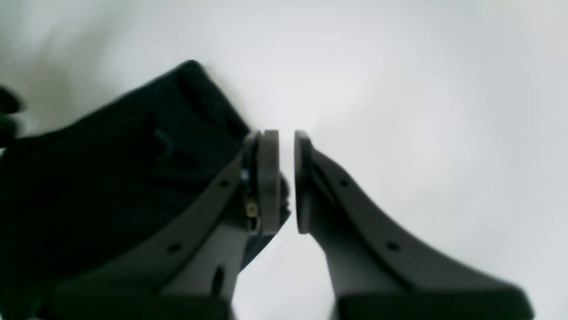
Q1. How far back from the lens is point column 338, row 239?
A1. 7.4 cm.

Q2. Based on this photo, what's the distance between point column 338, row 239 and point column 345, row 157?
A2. 16.9 cm.

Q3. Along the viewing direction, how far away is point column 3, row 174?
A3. 22.2 cm.

